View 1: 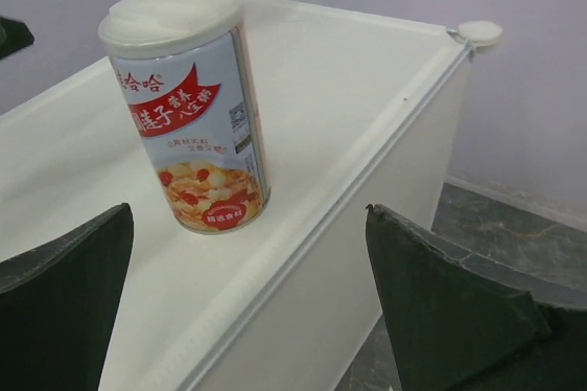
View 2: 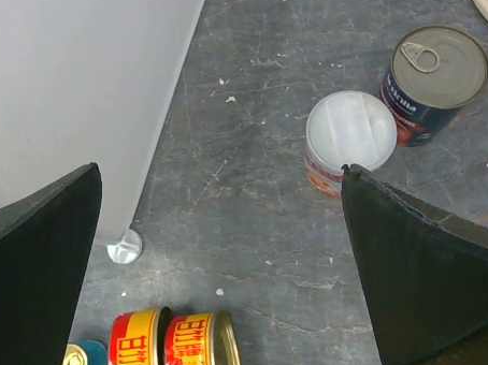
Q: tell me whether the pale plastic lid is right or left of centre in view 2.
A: right
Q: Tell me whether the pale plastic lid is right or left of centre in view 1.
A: left
